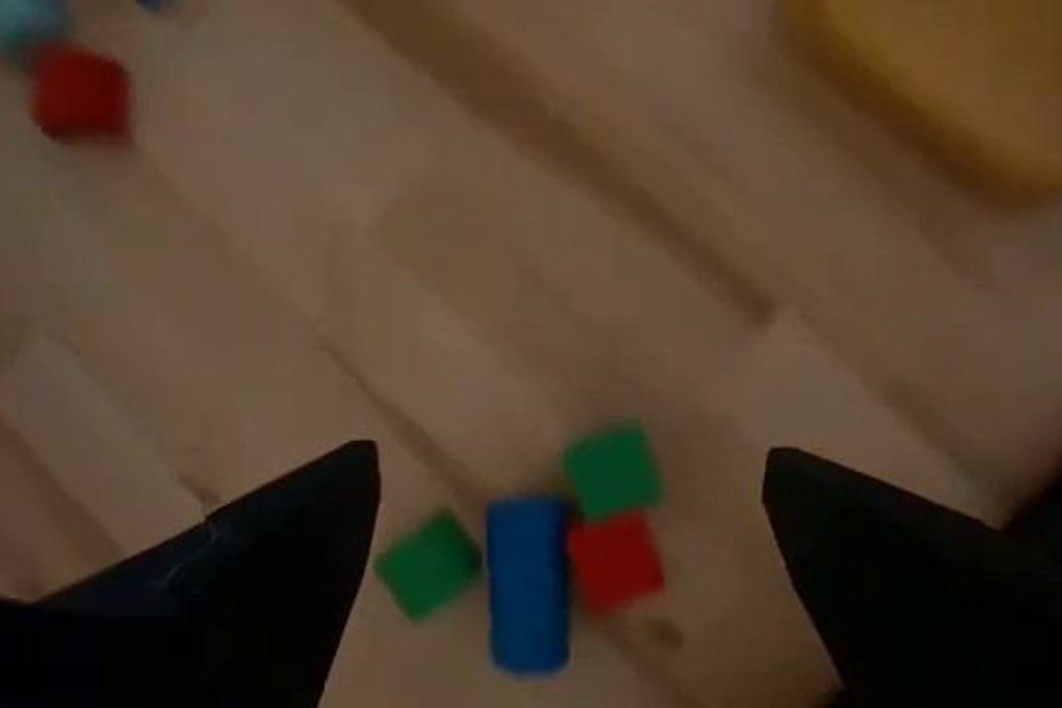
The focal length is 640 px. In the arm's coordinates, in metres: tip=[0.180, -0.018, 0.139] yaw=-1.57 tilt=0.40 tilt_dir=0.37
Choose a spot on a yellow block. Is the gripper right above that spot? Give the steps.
Yellow block: pixel (1005, 77)
Spot straight below the gripper: (601, 405)
Error right in the picture ≈ 0.141 m
Error up in the picture ≈ 0.118 m
Picture right, in the arm's axes = (cos(yaw), sin(yaw)) = (cos(-1.57), sin(-1.57)) = (0.001, -1.000)
Picture up, in the arm's axes = (-sin(yaw), cos(yaw)) = (1.000, 0.001)
Move = error right × picture right + error up × picture up = 0.141 × (0.001, -1.000) + 0.118 × (1.000, 0.001) = (0.118, -0.141) m
New position = tip + move = (0.180, -0.018) + (0.118, -0.141) = (0.298, -0.159) m
Distance to move = √(0.118² + (-0.141)²) = 0.184 m
Lined up (within 0.02 m)? 0.184 ≥ 0.02, so no
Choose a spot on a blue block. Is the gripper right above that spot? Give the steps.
Blue block: pixel (528, 520)
Spot straight below the gripper: (601, 405)
Error right in the picture ≈ -0.028 m
Error up in the picture ≈ -0.042 m
Picture right, in the arm's axes = (cos(yaw), sin(yaw)) = (cos(-1.57), sin(-1.57)) = (0.001, -1.000)
Picture up, in the arm's axes = (-sin(yaw), cos(yaw)) = (1.000, 0.001)
Move = error right × picture right + error up × picture up = -0.028 × (0.001, -1.000) + (-0.042) × (1.000, 0.001) = (-0.042, 0.028) m
New position = tip + move = (0.180, -0.018) + (-0.042, 0.028) = (0.138, 0.010) m
Distance to move = √((-0.042)² + 0.028²) = 0.050 m
Lined up (within 0.02 m)? 0.050 ≥ 0.02, so no
